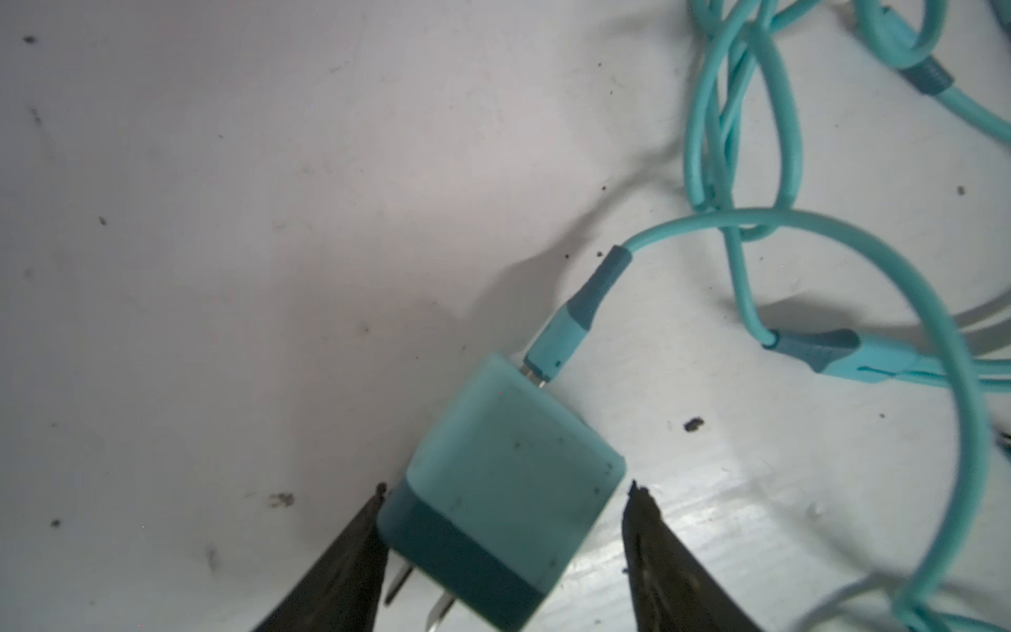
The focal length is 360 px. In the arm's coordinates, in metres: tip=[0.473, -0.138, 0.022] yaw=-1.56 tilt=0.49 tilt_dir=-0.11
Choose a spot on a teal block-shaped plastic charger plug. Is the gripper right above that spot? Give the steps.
Teal block-shaped plastic charger plug: pixel (458, 510)
Spot straight below the gripper: (500, 513)
Error right in the image ≈ -0.011 m
Error up in the image ≈ 0.011 m
Image right, in the arm's axes = (cos(yaw), sin(yaw)) = (cos(-1.56), sin(-1.56)) = (0.011, -1.000)
Image up, in the arm's axes = (-sin(yaw), cos(yaw)) = (1.000, 0.011)
Move = error right × image right + error up × image up = -0.011 × (0.011, -1.000) + 0.011 × (1.000, 0.011) = (0.011, 0.011) m
New position = tip + move = (0.473, -0.138) + (0.011, 0.011) = (0.484, -0.127) m
Length of the move = √(0.011² + 0.011²) = 0.016 m
Lined up (within 0.02 m)? 0.016 < 0.02, so yes
